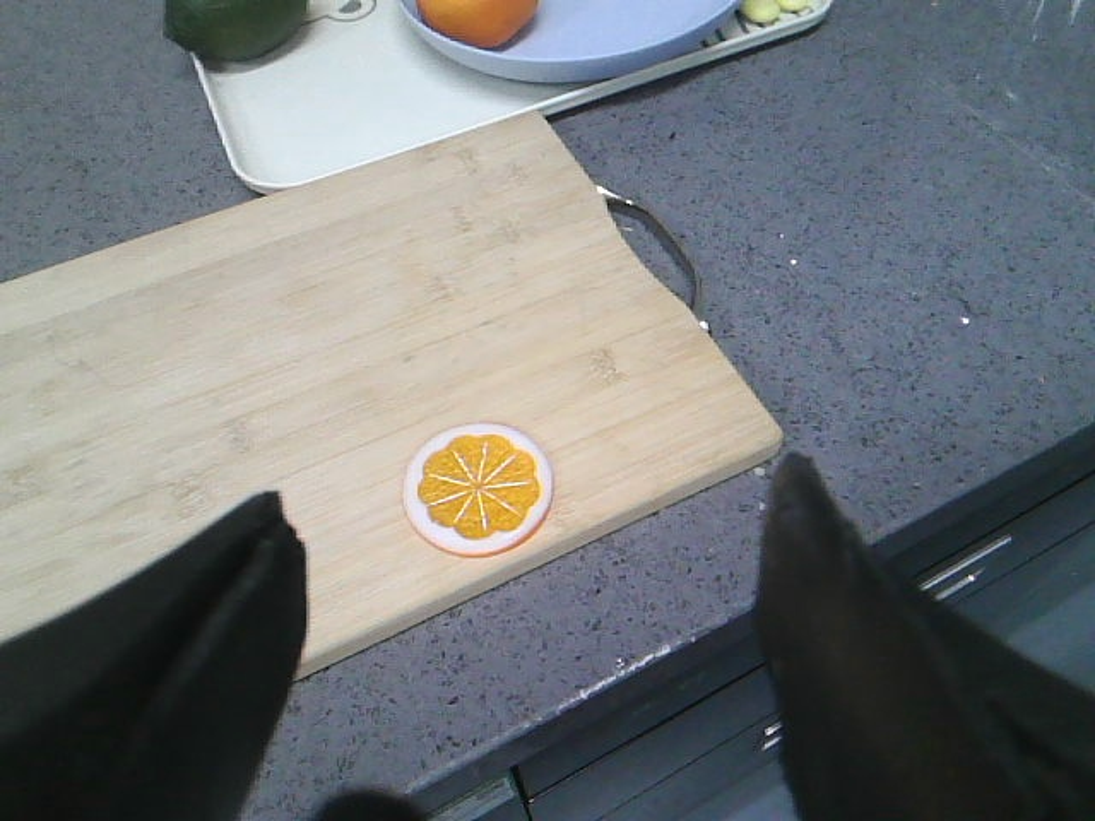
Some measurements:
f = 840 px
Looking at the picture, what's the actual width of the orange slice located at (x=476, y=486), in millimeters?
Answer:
57 mm, roughly.
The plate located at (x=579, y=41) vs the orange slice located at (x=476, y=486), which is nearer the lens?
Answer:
It looks like the orange slice is nearer.
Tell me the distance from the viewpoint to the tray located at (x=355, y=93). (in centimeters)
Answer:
Looks like 50.6 cm.
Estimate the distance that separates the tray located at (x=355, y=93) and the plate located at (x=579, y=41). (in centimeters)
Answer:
My estimate is 14.2 cm.
